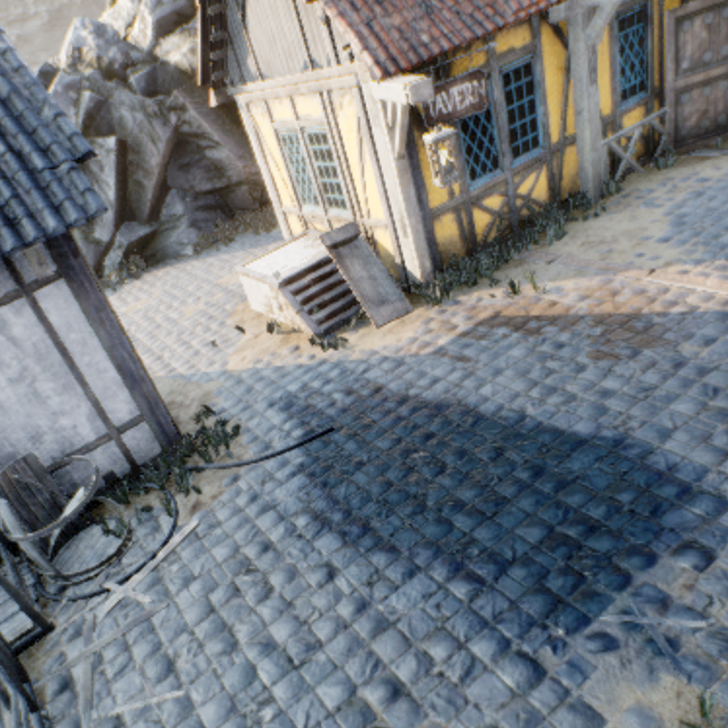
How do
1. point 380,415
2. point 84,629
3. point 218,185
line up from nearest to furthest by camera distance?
point 84,629 → point 380,415 → point 218,185

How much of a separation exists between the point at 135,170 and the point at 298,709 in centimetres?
1394

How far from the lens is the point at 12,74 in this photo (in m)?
5.72

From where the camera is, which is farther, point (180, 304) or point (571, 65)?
point (180, 304)

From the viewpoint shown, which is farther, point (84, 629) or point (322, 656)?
point (84, 629)

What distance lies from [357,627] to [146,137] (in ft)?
44.5

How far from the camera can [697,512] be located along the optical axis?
4706 millimetres

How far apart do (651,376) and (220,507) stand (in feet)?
14.9

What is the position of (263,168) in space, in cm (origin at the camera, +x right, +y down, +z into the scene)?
(-185, -349, 1172)

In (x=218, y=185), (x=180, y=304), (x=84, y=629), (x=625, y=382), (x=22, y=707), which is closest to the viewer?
(x=22, y=707)

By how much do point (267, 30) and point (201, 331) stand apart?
460cm

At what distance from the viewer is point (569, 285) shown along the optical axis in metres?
8.43

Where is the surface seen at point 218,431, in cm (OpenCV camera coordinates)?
(-169, 80, 710)

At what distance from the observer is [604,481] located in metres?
5.23

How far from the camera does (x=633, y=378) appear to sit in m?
6.34

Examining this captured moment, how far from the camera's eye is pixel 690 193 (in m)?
9.87

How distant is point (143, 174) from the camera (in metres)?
15.1

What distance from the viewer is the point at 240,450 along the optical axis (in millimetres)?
7151

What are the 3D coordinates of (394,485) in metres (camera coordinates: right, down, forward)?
(0.28, 1.19, 5.89)

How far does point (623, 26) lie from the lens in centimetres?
1029

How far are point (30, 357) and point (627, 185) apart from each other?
9426mm

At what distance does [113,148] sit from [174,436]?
32.5 feet

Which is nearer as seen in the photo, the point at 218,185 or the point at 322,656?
the point at 322,656
